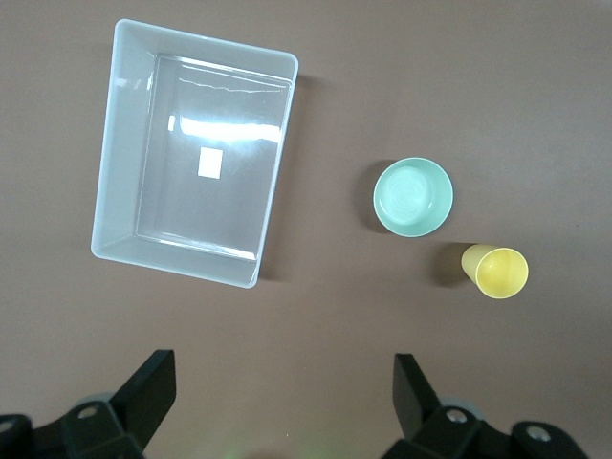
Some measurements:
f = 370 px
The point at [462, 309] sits 630 mm from the camera.
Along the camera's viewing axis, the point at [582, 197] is 596 mm out.
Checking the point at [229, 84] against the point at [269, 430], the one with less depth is the point at [229, 84].
